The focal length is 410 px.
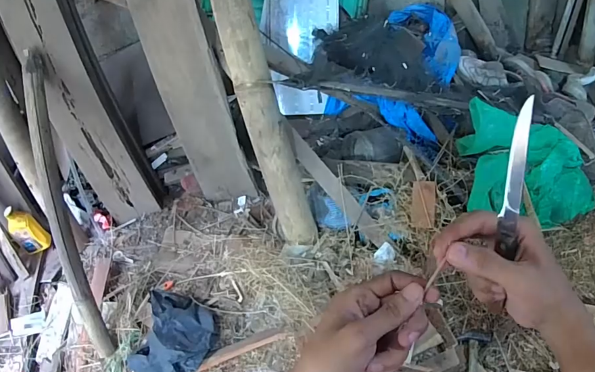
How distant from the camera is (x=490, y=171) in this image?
2.832ft

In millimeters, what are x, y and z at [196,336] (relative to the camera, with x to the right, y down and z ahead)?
(-246, 346, 886)

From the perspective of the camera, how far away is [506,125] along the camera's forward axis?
2.779 feet

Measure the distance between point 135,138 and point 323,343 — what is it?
1.07m

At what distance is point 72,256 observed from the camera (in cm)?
88.1

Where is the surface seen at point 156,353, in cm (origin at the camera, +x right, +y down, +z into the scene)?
(-35.4, 39.7, 88.2)

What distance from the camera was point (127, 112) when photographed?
117.0 cm

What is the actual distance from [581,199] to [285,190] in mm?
703

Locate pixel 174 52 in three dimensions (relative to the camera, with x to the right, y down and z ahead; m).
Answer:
(-0.307, -0.320, 0.917)

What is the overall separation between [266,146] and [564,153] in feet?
2.32

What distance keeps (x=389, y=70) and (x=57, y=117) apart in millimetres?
927

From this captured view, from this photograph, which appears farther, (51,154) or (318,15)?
(318,15)

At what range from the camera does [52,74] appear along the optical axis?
3.012ft

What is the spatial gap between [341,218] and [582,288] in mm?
611

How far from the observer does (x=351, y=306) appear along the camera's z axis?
0.964 ft

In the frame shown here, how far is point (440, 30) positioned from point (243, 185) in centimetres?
79.2

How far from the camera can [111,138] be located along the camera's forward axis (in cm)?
106.6

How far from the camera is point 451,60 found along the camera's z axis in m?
1.12

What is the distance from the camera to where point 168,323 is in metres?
0.91
